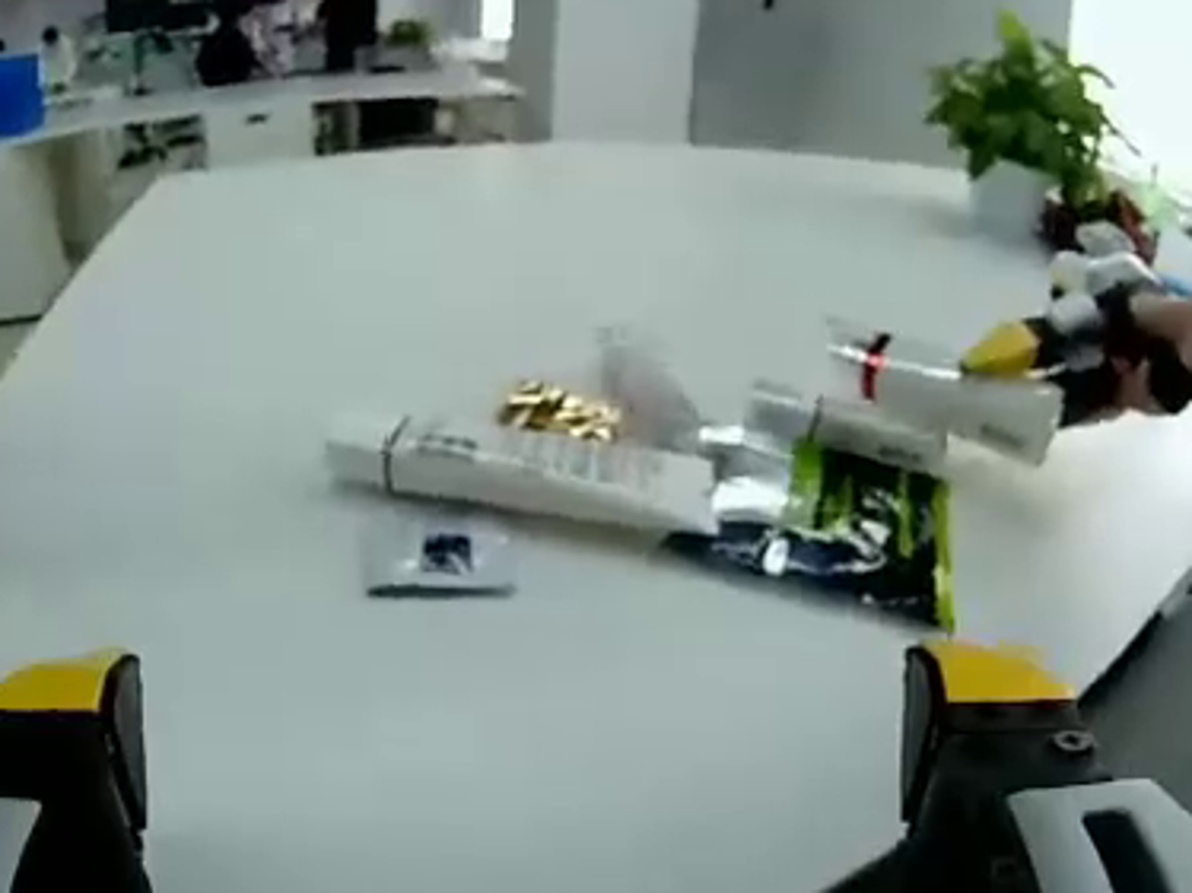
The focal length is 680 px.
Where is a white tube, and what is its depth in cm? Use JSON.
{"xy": [414, 456], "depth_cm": 31.0}
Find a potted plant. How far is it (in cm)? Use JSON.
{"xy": [1021, 112], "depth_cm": 76.1}
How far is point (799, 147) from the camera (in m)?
2.896
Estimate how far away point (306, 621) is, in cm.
24.9
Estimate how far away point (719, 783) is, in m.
0.188
